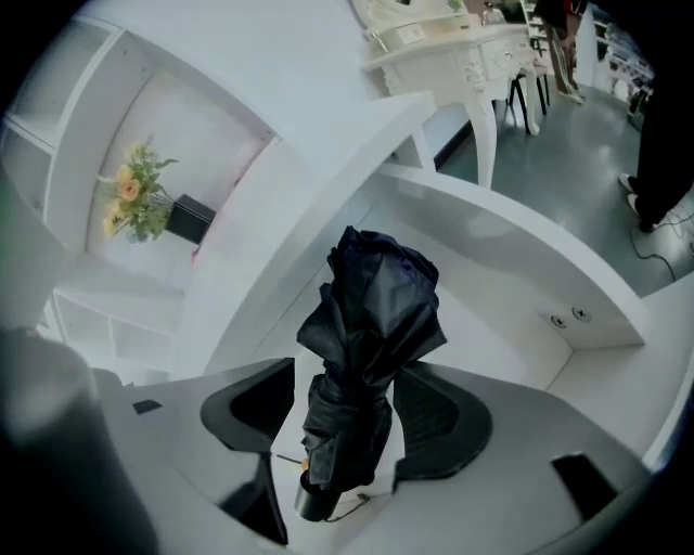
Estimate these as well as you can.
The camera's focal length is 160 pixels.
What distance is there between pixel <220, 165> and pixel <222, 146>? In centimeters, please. 6 cm
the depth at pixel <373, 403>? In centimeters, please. 8 cm
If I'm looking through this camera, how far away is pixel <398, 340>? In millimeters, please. 79 mm
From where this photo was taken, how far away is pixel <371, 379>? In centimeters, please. 8 cm
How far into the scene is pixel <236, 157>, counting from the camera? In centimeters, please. 38 cm
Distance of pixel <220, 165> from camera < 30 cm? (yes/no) no
